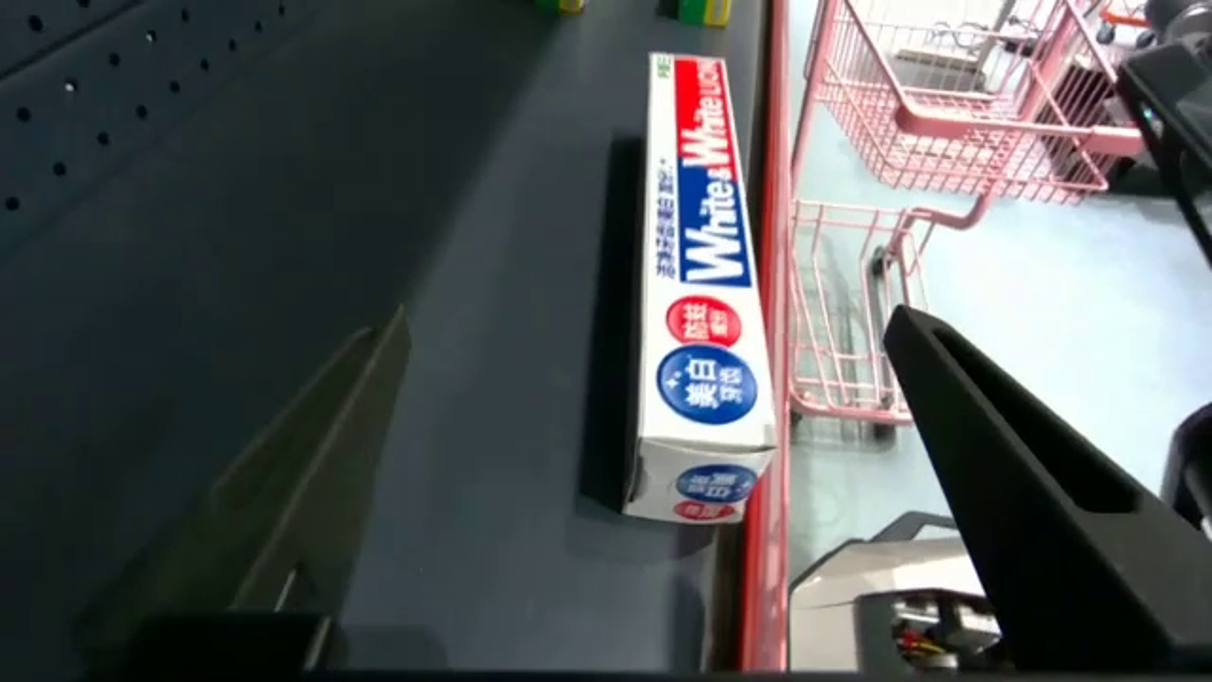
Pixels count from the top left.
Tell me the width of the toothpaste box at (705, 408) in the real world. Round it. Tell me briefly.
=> Looks like 4 cm.
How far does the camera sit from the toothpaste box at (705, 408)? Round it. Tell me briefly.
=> I'd say 16 cm.
